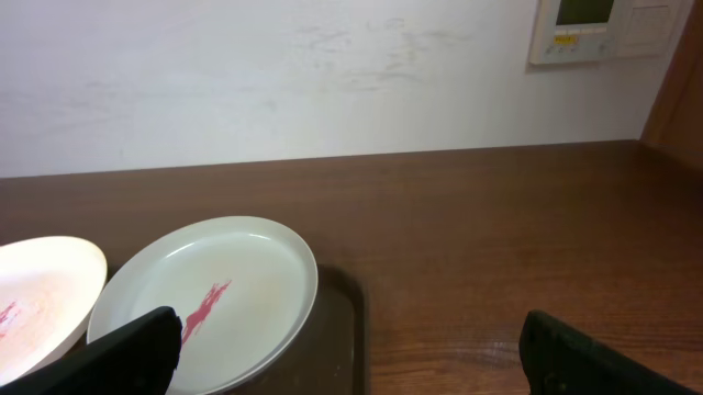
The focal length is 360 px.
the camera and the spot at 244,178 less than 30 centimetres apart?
No.
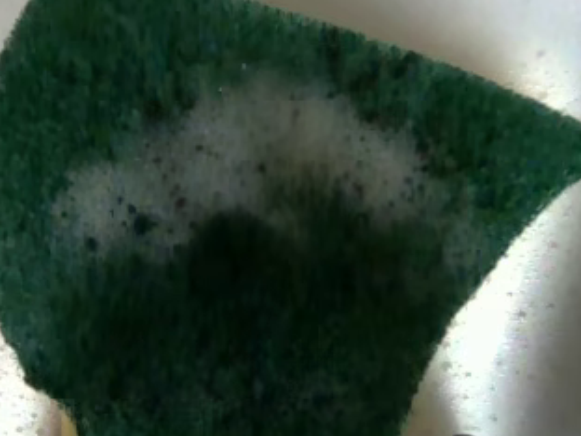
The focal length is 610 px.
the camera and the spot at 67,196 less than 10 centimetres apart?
Yes.
